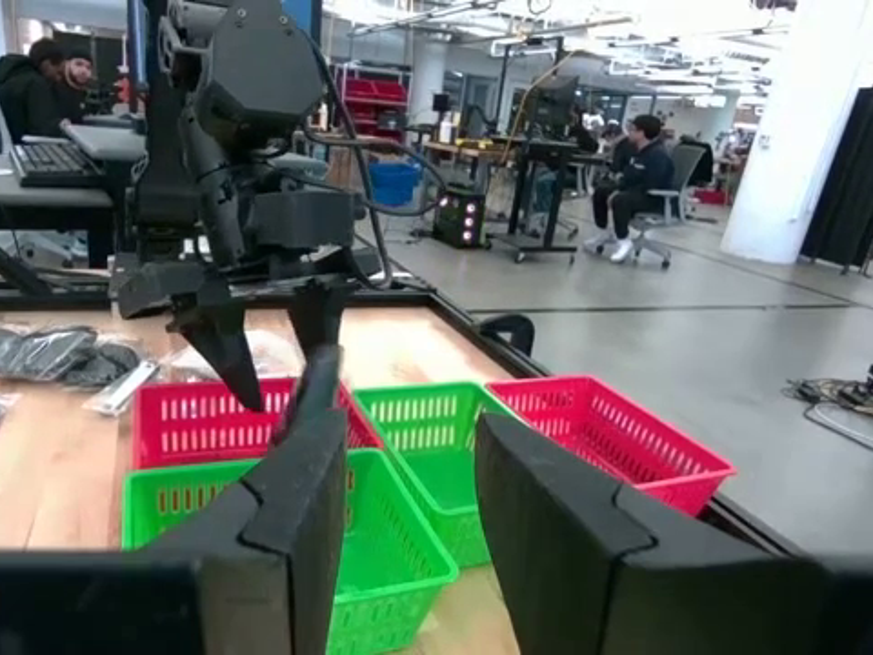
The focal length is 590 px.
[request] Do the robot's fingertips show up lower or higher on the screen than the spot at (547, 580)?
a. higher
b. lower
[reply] a
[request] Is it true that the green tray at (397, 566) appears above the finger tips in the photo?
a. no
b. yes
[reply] a
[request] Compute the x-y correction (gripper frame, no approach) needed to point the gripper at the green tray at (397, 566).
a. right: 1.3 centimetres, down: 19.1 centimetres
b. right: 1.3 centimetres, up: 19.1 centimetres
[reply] a
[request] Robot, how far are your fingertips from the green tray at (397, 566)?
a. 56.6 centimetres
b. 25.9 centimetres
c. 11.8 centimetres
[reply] b
